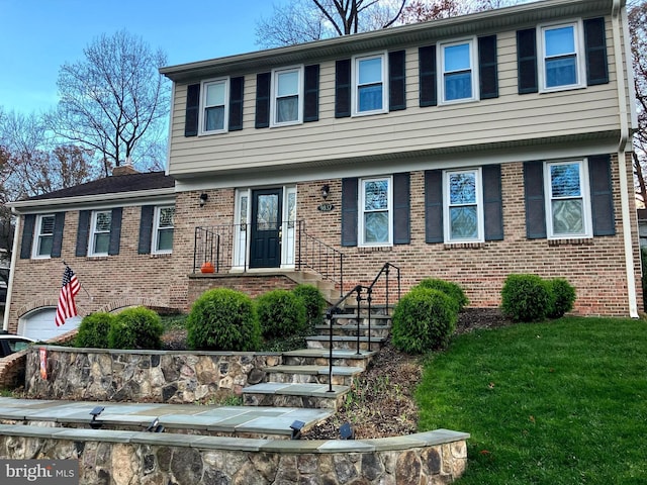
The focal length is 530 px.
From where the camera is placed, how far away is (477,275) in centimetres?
1017

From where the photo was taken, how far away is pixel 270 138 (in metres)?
11.8

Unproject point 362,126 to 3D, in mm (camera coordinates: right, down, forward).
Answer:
(818, -2433, 11094)

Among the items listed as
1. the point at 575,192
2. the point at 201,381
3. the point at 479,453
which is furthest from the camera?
the point at 575,192

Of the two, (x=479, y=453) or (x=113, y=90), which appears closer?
(x=479, y=453)

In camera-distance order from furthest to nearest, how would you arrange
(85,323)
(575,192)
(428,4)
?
1. (428,4)
2. (575,192)
3. (85,323)

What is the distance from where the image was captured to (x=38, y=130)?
2730 centimetres

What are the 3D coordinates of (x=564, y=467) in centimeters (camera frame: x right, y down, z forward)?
(189, 176, 414)

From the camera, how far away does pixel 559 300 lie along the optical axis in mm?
8672

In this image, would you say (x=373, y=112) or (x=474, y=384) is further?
(x=373, y=112)

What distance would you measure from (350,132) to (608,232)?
5.30m

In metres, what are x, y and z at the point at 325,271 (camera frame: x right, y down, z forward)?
(0.03, 0.62, 11.30)

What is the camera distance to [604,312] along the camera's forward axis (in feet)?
30.7

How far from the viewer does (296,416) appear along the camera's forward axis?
5145mm

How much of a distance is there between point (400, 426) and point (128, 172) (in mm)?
16128

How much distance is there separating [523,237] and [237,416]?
6.84m

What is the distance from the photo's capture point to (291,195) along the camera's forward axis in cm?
1204

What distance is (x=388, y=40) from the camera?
11.1 metres

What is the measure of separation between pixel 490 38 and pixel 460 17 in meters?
0.74

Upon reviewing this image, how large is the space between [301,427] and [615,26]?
368 inches

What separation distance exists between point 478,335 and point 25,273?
1308 centimetres

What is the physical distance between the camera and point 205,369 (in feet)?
22.3

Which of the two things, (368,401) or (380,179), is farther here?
(380,179)
